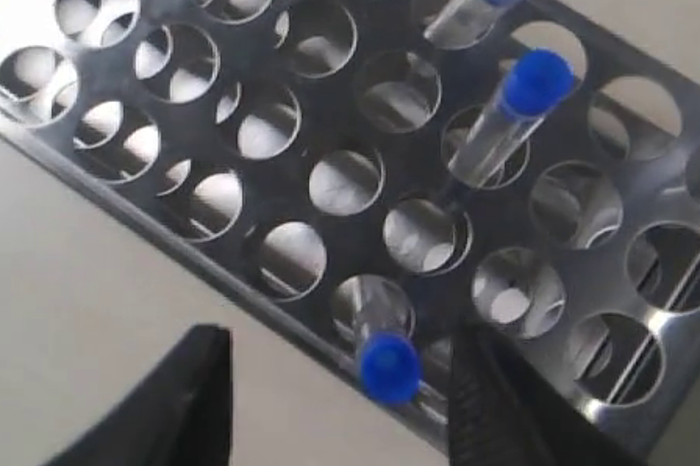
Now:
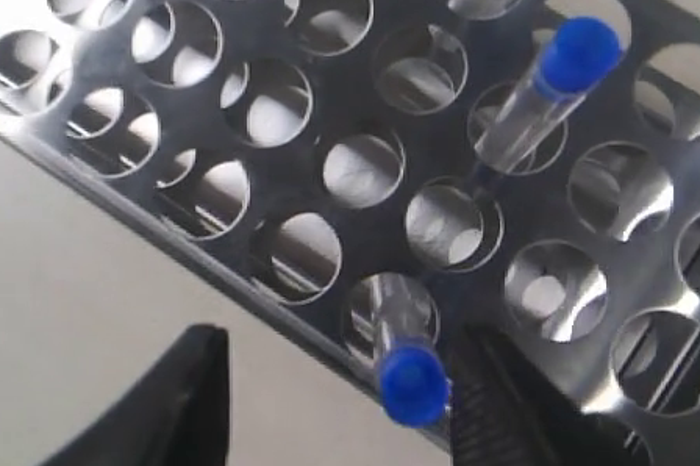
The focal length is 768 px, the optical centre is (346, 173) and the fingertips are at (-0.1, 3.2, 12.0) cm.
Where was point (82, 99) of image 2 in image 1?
[86, 112]
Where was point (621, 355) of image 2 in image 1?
[584, 359]
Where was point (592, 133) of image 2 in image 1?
[552, 153]
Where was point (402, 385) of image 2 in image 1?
[380, 367]
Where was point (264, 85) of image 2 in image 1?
[254, 104]
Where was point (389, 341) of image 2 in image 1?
[368, 333]
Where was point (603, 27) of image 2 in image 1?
[558, 58]
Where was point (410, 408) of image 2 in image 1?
[387, 389]
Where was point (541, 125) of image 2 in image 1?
[506, 145]
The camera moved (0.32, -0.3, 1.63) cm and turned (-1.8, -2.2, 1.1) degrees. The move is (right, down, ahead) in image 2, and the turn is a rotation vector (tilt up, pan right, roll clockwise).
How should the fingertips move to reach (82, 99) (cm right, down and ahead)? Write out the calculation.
Match in image 1: (86, 112)
Lens distortion: small
Corrected for the turn = (86, 112) rotated by (1.8, 2.2, -1.1) degrees = (116, 93)
Parallax in x = 116 − 82 = 34 px
Pixels from centre = 116 − 346 = -230 px
Depth = (focal length × move right − pixels from centre × move ahead) ÷ parallax = (768 × 0.32 − (-230) × 1.63) ÷ 34 = (245.76 − (-374.9)) ÷ 34 = 620.66 ÷ 34 = 18.3 cm
Right of the camera = (x − centre x) × depth ÷ focal length = (82 − 346) × 18.3 ÷ 768 = -6.3 cm
Down from the camera = (y − centre y) × depth ÷ focal length = (99 − 173) × 18.3 ÷ 768 = -1.8 cm
Offset = (right, down, depth) − fingertips = (-6.3, -1.8, 18.3) − (-0.1, 3.2, 12.0) = (-6.2, -5.0, 6.3) cm
Between the fingers? no
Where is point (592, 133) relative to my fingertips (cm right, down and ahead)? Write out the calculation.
Match in image 1: (552, 153)
Lens distortion: small
Corrected for the turn = (552, 153) rotated by (1.8, 2.2, -1.1) degrees = (584, 124)
Parallax in y = 124 − 133 = -9 px, too small to triangulate
Depth ≈ 17.0 cm
Right of the camera = (x − centre x) × depth ÷ focal length = (592 − 346) × 17.0 ÷ 768 = 5.4 cm
Down from the camera = (y − centre y) × depth ÷ focal length = (133 − 173) × 17.0 ÷ 768 = -0.9 cm
Offset = (right, down, depth) − fingertips = (5.4, -0.9, 17.0) − (-0.1, 3.2, 12.0) = (5.5, -4.1, 5.0) cm
Between the fingers? no
